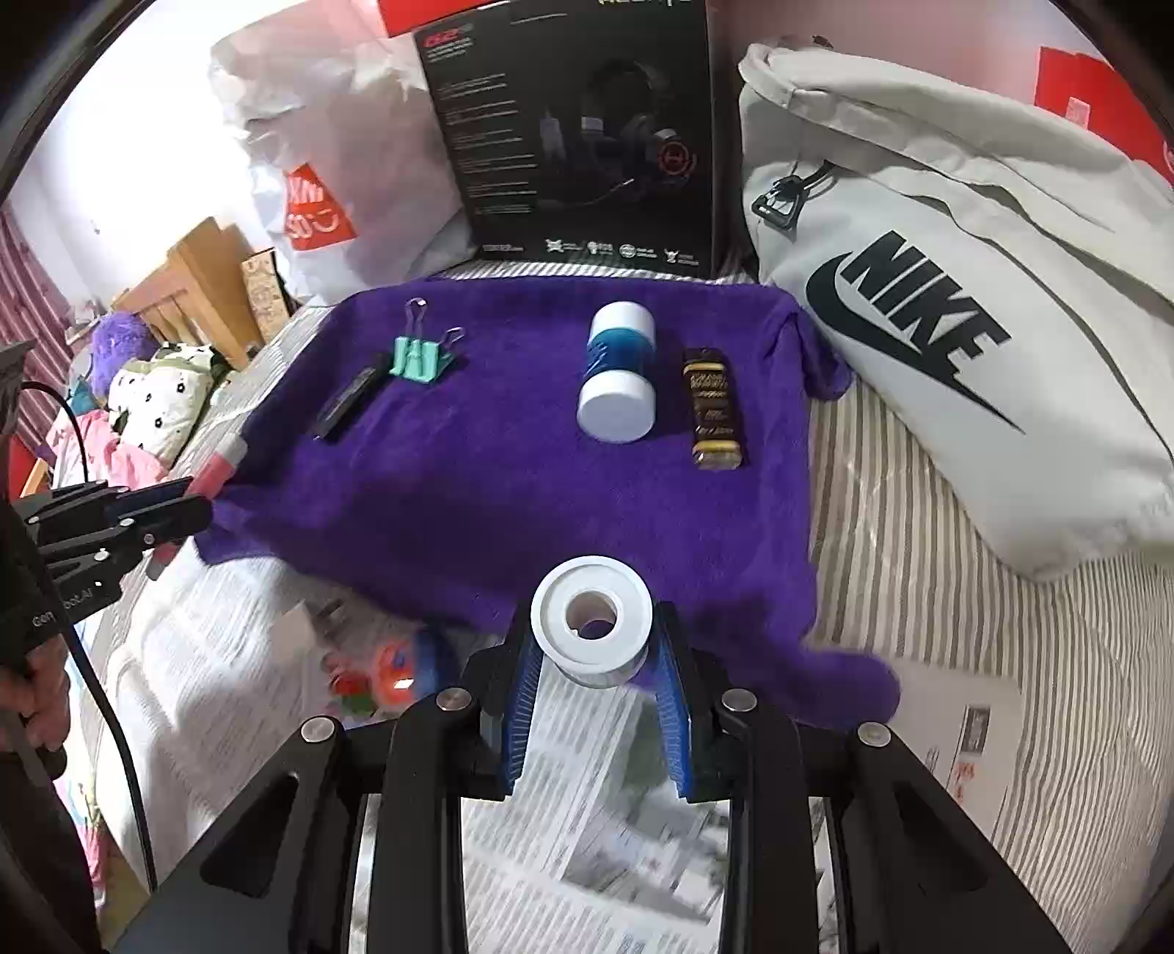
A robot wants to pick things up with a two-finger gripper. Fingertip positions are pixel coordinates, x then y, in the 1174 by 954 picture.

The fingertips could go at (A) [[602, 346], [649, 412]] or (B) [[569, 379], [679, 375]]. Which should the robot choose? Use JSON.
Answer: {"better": "B", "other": "too_narrow"}

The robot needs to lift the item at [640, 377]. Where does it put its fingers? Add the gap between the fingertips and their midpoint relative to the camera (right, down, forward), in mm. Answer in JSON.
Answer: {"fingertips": [[571, 380], [676, 379]], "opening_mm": 57, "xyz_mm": [14, -64, 236]}

